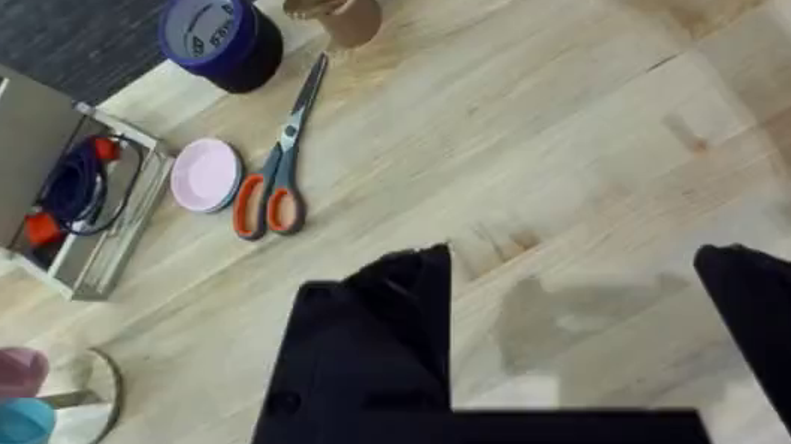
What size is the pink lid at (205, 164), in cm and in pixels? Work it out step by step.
Actual span ≈ 7.9 cm
Endpoints: (205, 138), (205, 211)
Span in pixels = 211 - 138 = 73 px
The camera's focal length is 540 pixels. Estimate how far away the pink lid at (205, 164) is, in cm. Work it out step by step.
Distance = focal length * actual span / span in pixels = 540 * 7.9 / 73 = 58.4 cm
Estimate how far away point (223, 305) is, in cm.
55.5
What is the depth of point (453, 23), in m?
0.55
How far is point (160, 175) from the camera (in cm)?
59.8
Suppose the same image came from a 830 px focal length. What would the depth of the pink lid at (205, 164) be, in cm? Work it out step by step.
Distance = focal length * actual span / span in pixels = 830 * 7.9 / 73 = 89.8 cm
